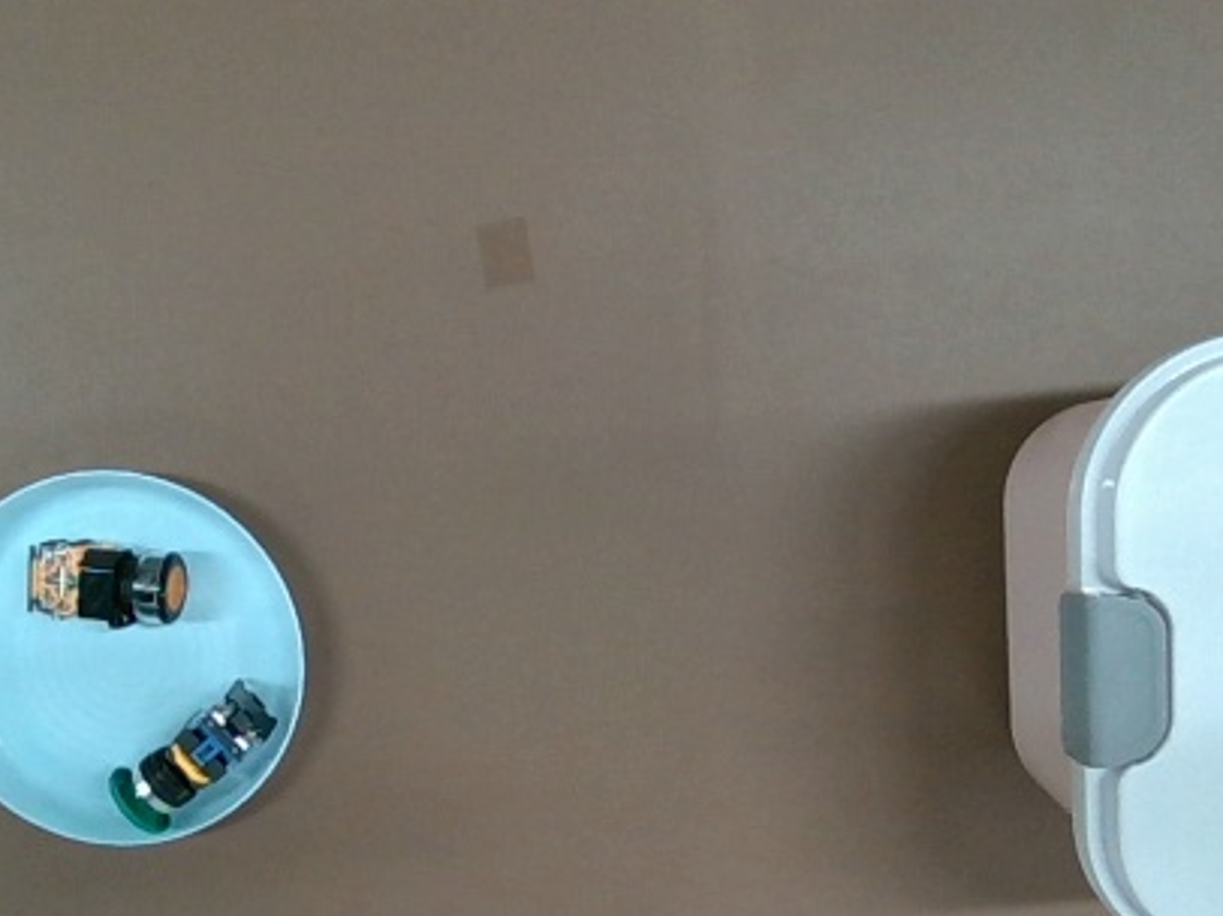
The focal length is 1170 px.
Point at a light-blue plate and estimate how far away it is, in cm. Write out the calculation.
Location: (46, 703)
Endpoints: (112, 471), (112, 845)
Size in pixels = 845 - 471 = 374 px
Actual size ≈ 18.4 cm
Distance = focal length × actual size / size in pixels = 1170 × 18.4 / 374 = 57.6 cm
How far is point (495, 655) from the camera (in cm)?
57.7
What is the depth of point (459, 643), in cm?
57.6
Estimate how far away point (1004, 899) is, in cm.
59.6
